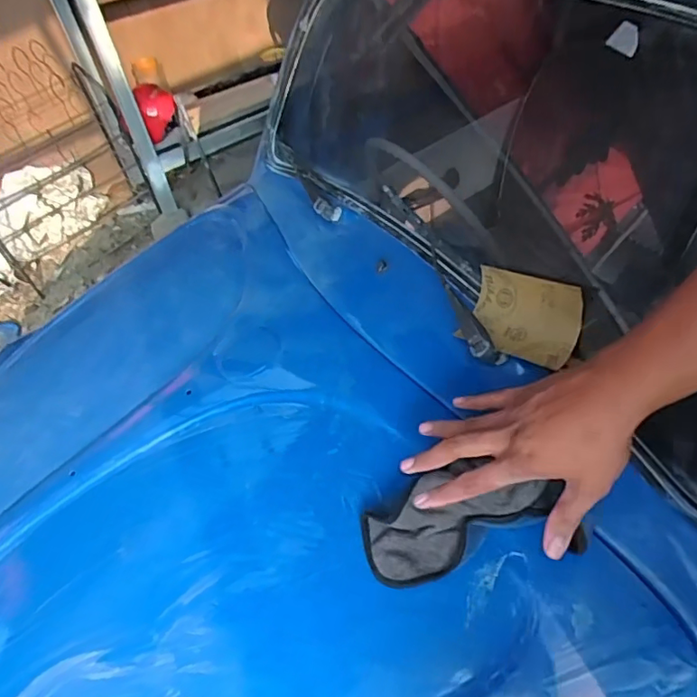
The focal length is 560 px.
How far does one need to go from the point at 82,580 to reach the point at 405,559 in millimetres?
377

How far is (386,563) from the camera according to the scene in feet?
1.86

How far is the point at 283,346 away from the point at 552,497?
1.293 ft

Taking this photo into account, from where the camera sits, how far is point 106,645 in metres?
0.60

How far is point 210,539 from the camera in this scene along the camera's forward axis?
2.065ft

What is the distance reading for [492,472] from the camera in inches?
20.02

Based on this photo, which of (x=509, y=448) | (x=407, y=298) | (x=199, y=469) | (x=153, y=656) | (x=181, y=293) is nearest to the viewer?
(x=509, y=448)

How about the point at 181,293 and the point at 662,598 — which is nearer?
the point at 662,598

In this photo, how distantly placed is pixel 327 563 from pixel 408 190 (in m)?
1.09

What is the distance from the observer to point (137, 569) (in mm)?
633

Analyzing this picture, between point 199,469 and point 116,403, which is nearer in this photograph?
point 199,469

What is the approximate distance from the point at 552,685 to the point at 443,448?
0.23 metres

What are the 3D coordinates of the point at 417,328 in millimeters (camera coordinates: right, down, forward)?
(90, -26, 725)

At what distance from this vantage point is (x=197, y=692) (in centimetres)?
55.2

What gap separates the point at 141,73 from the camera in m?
2.48

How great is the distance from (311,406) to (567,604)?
348mm

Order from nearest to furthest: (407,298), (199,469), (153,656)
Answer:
(153,656) → (199,469) → (407,298)

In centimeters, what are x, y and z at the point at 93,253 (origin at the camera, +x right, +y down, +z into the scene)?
(-116.2, -43.4, 254.8)

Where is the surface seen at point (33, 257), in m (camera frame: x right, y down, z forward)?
(-1.385, -0.400, 2.462)

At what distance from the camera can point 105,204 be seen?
264.8cm

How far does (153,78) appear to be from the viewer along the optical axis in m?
2.51

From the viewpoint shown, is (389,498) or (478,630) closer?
(478,630)

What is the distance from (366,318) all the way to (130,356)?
38.2 centimetres
